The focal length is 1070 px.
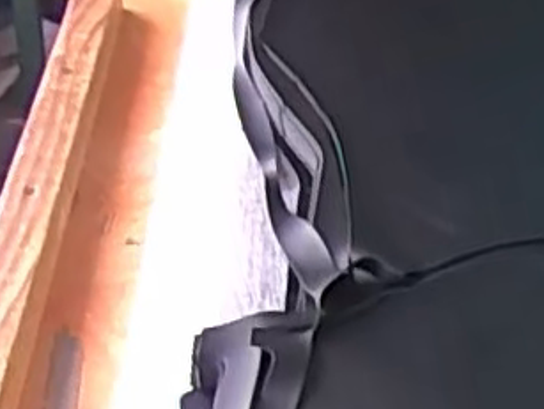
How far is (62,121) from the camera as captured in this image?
795mm

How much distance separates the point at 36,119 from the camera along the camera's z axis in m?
0.81

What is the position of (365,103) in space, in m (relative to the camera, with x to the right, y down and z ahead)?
(0.078, -0.084, 0.899)

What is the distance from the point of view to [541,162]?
32.70 inches

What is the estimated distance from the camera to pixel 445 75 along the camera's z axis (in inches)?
36.64

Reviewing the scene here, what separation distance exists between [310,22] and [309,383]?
1.444 ft

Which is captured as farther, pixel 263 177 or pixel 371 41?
pixel 371 41

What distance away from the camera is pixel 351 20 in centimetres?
94.1

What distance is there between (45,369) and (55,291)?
0.07m

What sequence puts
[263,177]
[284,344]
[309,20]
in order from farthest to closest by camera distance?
1. [309,20]
2. [263,177]
3. [284,344]

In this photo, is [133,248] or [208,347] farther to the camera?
[133,248]

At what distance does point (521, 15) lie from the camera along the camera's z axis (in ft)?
3.15

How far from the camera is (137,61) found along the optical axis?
0.95 meters

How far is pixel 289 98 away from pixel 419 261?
0.608 feet

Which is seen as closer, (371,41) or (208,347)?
(208,347)

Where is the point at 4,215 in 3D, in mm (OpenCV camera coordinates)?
(-178, 7, 709)

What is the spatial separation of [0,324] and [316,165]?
0.808ft

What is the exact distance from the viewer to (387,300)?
62.5 centimetres

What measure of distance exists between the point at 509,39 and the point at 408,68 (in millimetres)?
95

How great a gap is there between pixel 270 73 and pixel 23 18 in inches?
45.91

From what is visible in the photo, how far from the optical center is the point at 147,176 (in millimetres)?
807

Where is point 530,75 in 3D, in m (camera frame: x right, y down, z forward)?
(0.220, -0.110, 0.925)

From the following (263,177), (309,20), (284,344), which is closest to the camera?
(284,344)
